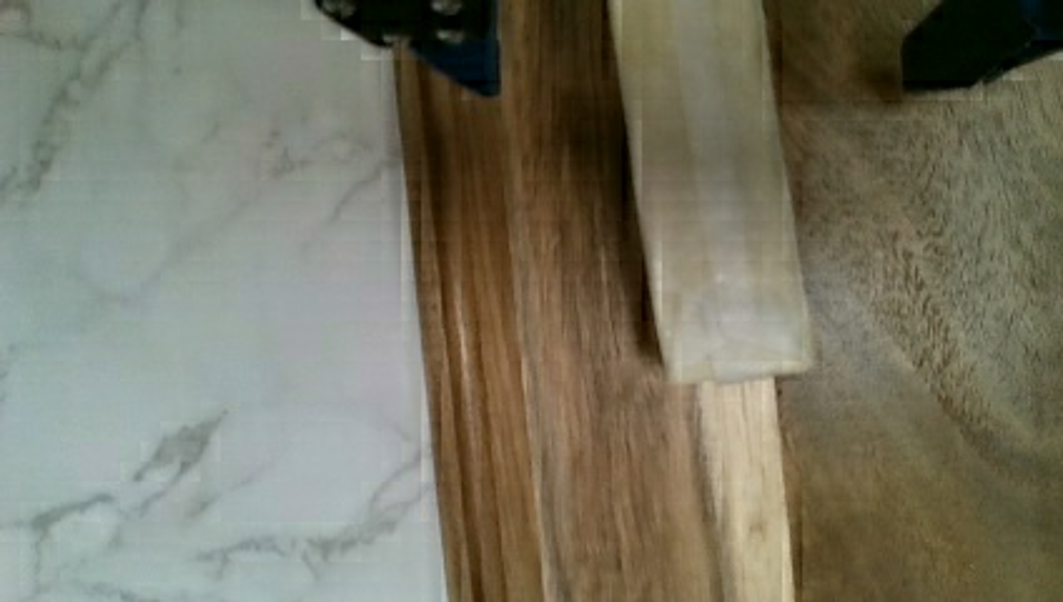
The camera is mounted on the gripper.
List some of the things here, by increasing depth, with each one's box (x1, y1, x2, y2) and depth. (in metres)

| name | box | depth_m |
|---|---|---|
| pale rectangular block | [609, 0, 812, 381] | 0.161 |
| wooden cutting board | [399, 0, 1063, 602] | 0.189 |

